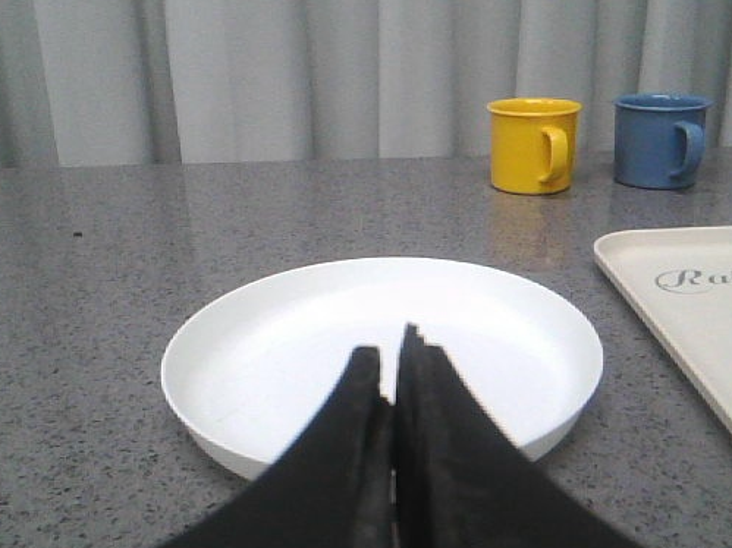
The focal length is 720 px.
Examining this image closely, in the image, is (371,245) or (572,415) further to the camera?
(371,245)

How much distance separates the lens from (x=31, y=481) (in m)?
0.268

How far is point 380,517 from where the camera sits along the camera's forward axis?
0.263 ft

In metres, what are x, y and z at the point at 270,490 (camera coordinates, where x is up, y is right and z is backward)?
(-0.022, -0.010, -0.077)

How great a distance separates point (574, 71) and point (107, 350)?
51.8 centimetres

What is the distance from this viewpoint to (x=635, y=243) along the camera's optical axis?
440mm

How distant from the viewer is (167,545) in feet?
0.215

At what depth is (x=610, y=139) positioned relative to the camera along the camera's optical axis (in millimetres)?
717

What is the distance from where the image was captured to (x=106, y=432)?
0.295 meters

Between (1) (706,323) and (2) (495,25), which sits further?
(2) (495,25)

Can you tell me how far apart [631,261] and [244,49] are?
42.4 cm

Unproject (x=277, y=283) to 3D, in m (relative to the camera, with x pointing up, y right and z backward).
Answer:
(-0.005, -0.046, -0.385)

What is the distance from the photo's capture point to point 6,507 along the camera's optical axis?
256mm

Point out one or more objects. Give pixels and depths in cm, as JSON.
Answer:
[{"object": "plate", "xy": [298, 339], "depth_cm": 35.9}]

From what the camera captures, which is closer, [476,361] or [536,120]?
[476,361]

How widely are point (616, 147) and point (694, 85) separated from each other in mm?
163

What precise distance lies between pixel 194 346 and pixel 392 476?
24.1 cm

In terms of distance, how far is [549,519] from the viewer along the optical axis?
0.070m
